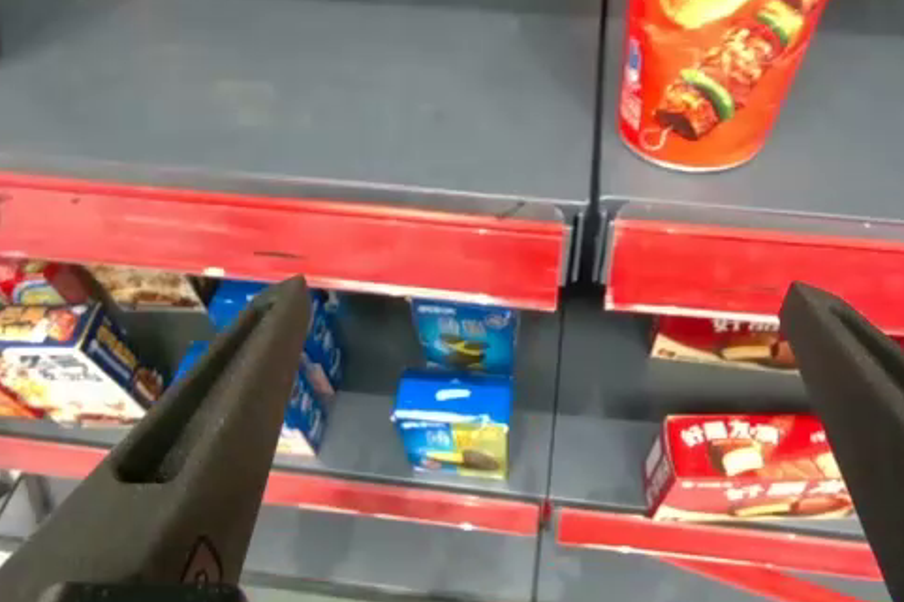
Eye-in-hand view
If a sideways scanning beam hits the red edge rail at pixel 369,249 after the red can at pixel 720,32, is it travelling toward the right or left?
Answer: left
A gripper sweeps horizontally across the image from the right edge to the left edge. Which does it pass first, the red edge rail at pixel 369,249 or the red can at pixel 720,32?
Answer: the red can
